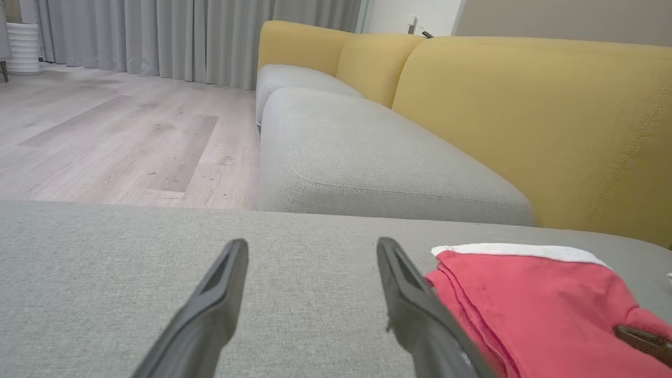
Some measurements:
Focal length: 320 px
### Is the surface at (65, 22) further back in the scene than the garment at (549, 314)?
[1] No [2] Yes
2

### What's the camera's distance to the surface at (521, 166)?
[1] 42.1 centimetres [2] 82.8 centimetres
2

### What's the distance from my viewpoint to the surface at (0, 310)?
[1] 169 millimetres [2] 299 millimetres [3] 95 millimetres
1

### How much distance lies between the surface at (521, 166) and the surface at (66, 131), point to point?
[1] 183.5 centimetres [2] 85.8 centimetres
1

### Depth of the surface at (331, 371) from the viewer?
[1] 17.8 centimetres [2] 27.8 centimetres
1

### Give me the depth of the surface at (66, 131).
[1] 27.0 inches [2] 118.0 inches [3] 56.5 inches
3

